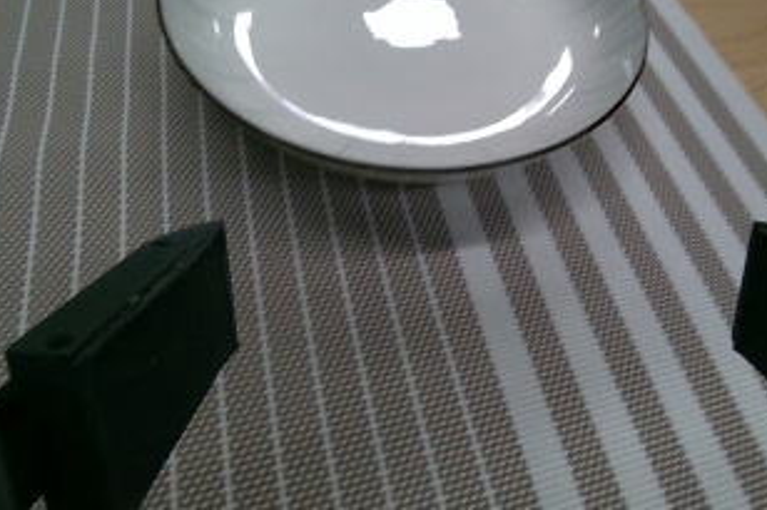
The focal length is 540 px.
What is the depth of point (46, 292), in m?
0.155
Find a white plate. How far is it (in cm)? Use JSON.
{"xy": [404, 36], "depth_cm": 23.0}
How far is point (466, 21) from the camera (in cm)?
23.9
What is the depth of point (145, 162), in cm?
18.2
